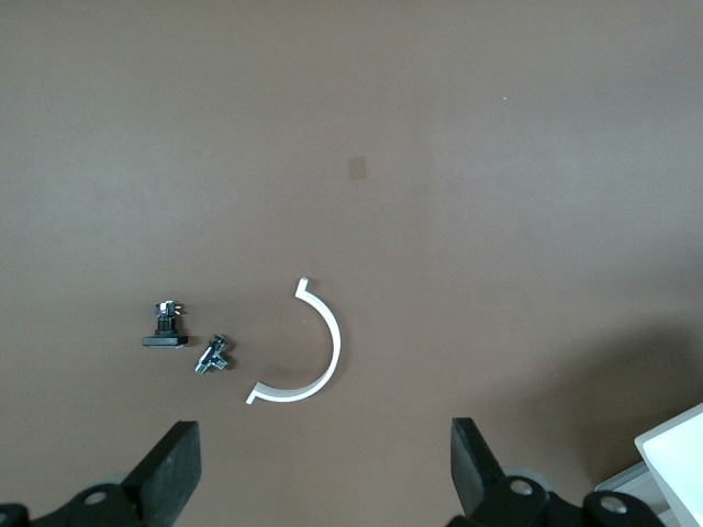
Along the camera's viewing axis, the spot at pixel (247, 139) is 58 cm out.
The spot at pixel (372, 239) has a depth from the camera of 58 cm.
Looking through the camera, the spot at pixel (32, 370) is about 63 cm away.
